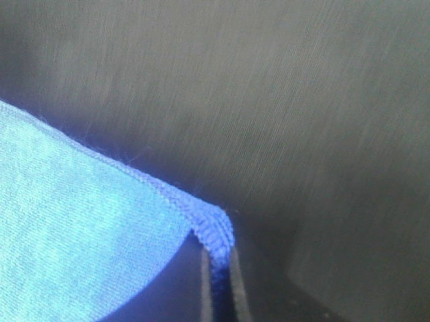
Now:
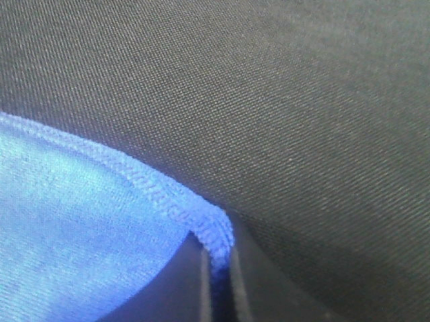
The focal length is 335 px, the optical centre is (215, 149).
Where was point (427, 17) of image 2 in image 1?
out of view
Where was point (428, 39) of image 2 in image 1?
out of view
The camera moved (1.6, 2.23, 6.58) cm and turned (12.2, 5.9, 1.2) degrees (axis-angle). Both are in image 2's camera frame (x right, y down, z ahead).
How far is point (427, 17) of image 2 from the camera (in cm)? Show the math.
Match in image 1: out of view, so can't triangulate
Depth by eye ≈ 21.4 cm
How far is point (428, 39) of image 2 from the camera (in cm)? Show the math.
Match in image 1: out of view, so can't triangulate
Depth by eye ≈ 20.4 cm
